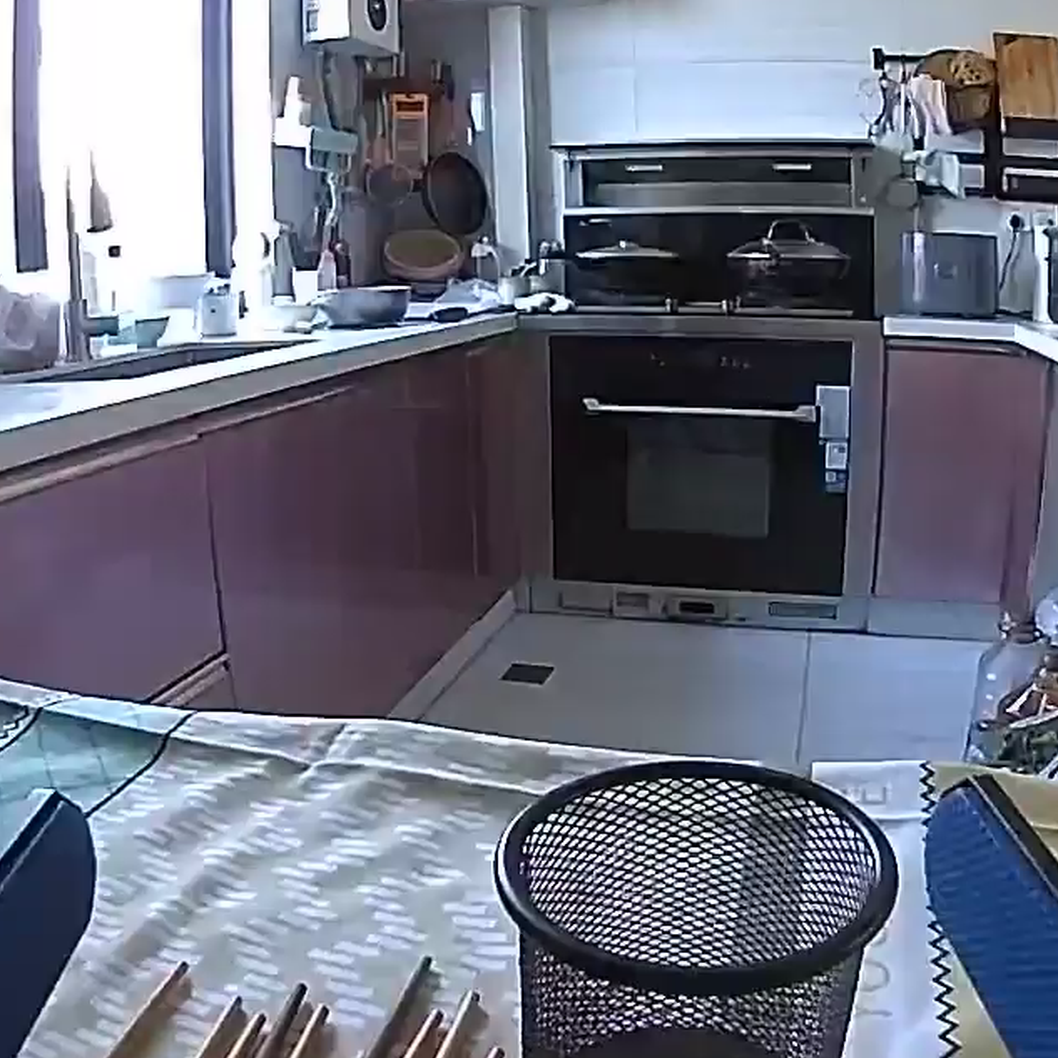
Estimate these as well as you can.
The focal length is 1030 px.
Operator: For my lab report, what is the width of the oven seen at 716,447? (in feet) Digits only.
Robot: 2.7
